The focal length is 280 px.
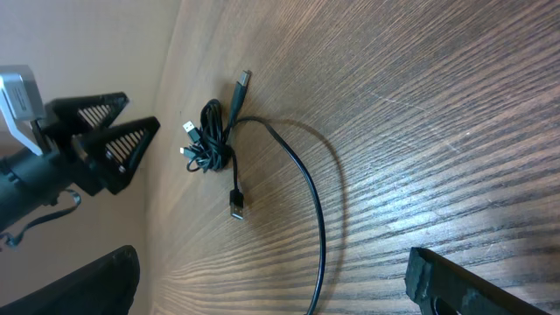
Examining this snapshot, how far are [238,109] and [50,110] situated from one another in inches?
8.05

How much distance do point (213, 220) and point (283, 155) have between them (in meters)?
0.179

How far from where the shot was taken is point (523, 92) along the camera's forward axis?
3.74 inches

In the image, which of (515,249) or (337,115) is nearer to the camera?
(515,249)

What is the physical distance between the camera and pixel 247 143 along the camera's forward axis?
0.282m

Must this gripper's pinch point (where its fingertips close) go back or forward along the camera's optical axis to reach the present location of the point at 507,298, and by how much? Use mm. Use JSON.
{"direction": "back", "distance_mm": 33}

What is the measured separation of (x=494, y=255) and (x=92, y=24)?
760 mm

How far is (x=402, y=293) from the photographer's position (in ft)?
0.430

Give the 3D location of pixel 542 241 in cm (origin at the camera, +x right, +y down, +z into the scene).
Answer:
(8.5, 2.7, 9.0)

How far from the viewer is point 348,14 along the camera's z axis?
0.549ft

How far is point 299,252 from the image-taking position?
0.658ft

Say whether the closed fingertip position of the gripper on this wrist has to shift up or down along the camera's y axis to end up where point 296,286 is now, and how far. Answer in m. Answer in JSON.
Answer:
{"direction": "down", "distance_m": 0.058}

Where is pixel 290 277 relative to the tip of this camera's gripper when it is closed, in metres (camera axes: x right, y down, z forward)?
(0.010, 0.055, 0.115)

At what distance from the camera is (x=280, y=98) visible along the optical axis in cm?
23.0

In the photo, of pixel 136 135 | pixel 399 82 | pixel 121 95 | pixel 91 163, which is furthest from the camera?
pixel 121 95

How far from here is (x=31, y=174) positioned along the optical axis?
26.2 cm

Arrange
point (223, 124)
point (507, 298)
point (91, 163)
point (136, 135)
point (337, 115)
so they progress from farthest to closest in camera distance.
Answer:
point (223, 124) > point (136, 135) > point (91, 163) > point (337, 115) > point (507, 298)

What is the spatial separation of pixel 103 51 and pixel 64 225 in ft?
1.756

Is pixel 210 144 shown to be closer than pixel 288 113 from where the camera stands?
No

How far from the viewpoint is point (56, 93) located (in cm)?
76.1

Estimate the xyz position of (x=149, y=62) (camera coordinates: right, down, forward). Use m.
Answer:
(-0.330, -0.244, 0.729)

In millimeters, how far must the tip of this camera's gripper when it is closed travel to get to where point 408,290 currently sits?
47

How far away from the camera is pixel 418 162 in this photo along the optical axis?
12.6 centimetres

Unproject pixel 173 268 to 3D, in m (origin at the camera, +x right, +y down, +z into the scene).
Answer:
(-0.202, 0.217, 0.550)

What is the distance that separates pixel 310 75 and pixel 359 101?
0.171ft

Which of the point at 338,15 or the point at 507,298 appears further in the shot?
the point at 338,15

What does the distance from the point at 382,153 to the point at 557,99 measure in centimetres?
6.7
